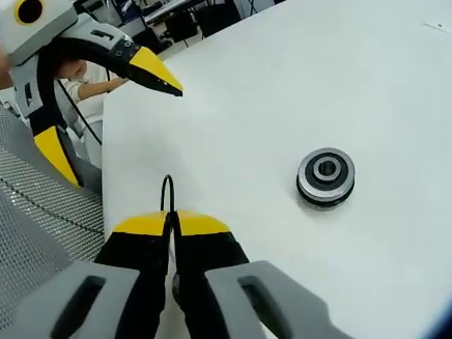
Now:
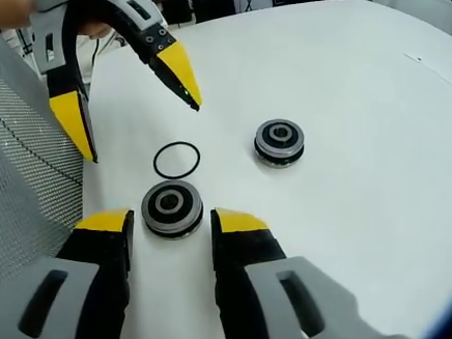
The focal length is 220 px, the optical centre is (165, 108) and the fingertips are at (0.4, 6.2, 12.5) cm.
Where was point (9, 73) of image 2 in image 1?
[7, 136]
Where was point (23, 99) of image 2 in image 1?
[27, 162]
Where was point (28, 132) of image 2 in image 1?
[46, 196]
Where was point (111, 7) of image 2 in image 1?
[78, 42]
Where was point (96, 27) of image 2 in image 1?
[73, 67]
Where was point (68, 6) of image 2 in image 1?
[40, 54]
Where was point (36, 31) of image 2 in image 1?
[17, 84]
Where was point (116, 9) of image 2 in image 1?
[82, 42]
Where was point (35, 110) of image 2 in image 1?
[44, 172]
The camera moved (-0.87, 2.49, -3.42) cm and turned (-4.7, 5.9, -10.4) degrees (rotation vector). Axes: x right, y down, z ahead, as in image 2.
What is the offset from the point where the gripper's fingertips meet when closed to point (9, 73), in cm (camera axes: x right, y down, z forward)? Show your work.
Same point in image 1: (7, 136)
Lens distortion: large, but it has little effect on this depth
With the camera's turn undone = (7, 136) rotated by (4.7, -5.9, 10.4) degrees = (-31, 86)
Disparity in x = -31 − 9 = -40 px
Pixels from centre = -31 − 165 = -196 px
Depth = (focal length × move right − pixels from centre × move ahead) / disparity = (220 × (-0.87) − (-196) × (-3.42)) / (-40) = (-191.4 − 670.32) / (-40) = -861.72 / (-40) = 21.5 cm
Right of the camera ≈ -18.8 cm
Down from the camera ≈ -4.2 cm
From the fingertips = (right, down, depth) − fingertips = (-18.8, -4.2, 21.5) − (0.4, 6.2, 12.5) = (-19.2, -10.4, 9.0) cm
Between the fingers? no
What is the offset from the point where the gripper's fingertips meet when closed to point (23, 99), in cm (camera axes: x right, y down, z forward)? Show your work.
Same point in image 1: (27, 162)
Lens distortion: large, but it has little effect on this depth
With the camera's turn undone = (27, 162) rotated by (4.7, -5.9, 10.4) degrees = (-11, 117)
Disparity in x = -11 − 23 = -34 px
Pixels from centre = -11 − 165 = -176 px
Depth = (focal length × move right − pixels from centre × move ahead) / disparity = (220 × (-0.87) − (-176) × (-3.42)) / (-34) = (-191.4 − 601.92) / (-34) = -793.32 / (-34) = 23.3 cm
Right of the camera ≈ -17.7 cm
Down from the camera ≈ -1.1 cm
From the fingertips = (right, down, depth) − fingertips = (-17.7, -1.1, 23.3) − (0.4, 6.2, 12.5) = (-18.1, -7.3, 10.8) cm
Between the fingers? no
